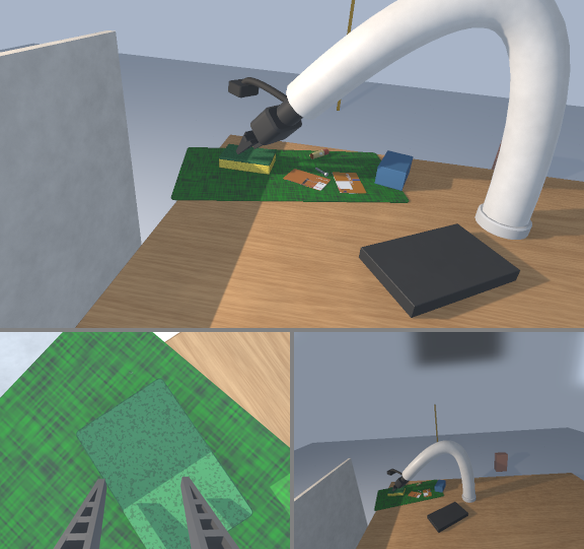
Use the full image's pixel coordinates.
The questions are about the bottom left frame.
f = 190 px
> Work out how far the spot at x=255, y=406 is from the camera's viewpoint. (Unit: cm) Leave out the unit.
15.4
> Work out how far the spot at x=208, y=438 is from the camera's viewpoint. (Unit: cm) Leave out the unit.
15.2
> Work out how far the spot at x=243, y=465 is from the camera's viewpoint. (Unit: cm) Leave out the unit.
15.0
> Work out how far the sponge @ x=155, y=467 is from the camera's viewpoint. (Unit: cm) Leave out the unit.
12.6
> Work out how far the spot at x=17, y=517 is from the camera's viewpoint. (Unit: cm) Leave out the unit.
15.3
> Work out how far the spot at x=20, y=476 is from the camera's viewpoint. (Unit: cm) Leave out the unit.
15.5
